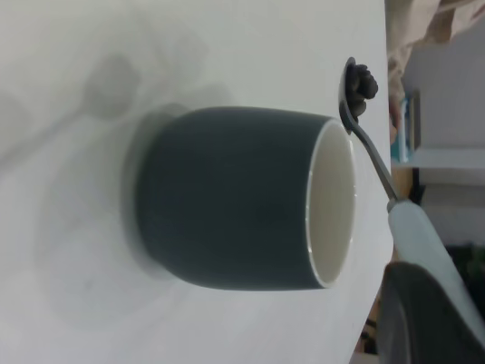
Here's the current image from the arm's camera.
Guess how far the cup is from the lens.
About 24.5 cm
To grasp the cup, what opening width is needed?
About 8.8 cm
